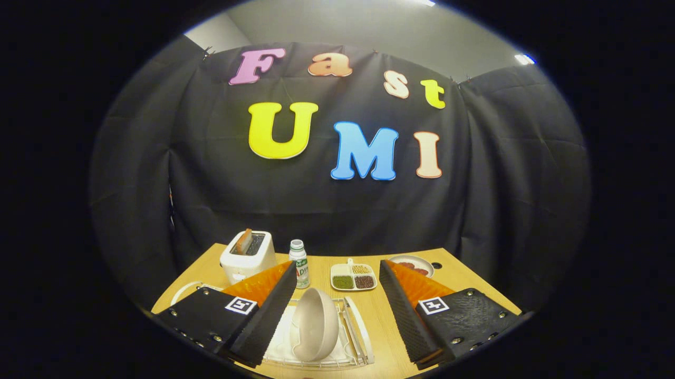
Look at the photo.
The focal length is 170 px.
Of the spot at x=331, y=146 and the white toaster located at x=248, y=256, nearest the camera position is the white toaster located at x=248, y=256.
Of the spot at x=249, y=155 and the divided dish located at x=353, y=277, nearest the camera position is the divided dish located at x=353, y=277.
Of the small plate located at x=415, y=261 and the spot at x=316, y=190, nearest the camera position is the small plate located at x=415, y=261.
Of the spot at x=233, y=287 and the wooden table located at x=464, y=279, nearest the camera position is the spot at x=233, y=287.
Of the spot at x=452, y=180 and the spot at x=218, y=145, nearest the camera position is the spot at x=218, y=145.
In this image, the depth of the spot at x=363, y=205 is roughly 82.4 cm.
